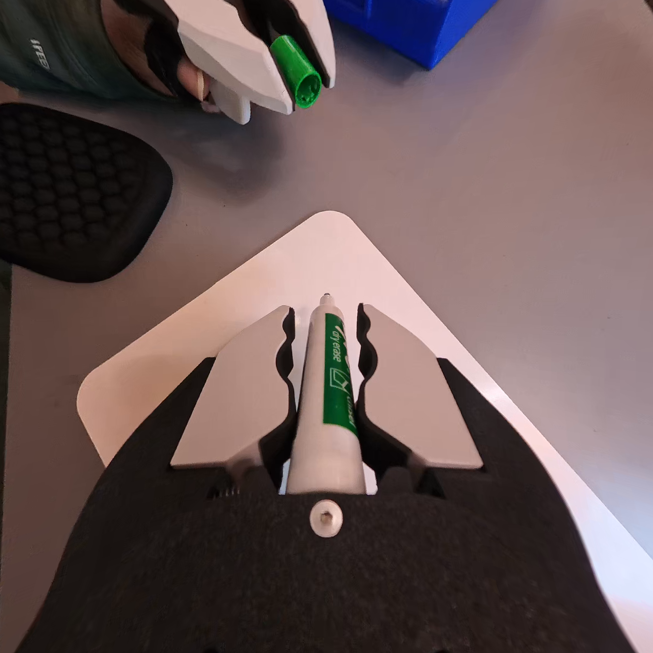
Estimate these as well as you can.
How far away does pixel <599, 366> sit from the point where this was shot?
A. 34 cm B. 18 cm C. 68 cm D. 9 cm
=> B
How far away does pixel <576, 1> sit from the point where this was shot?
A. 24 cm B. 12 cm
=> A
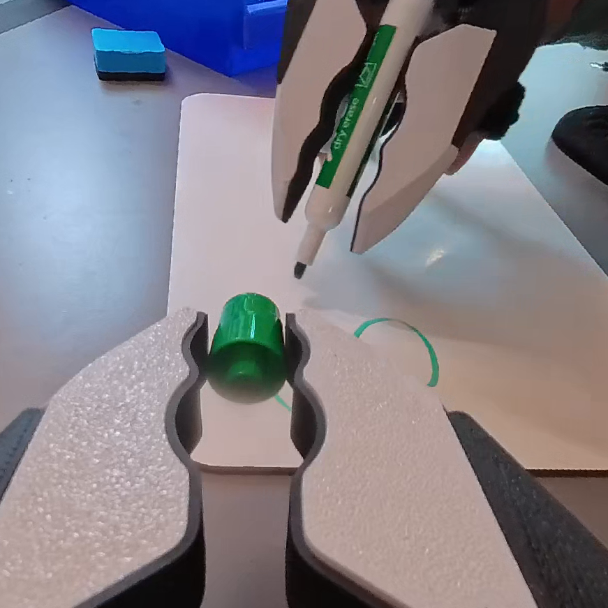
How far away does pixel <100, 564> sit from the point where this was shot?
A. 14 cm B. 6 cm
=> B
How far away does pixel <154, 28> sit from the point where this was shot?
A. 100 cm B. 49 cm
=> B
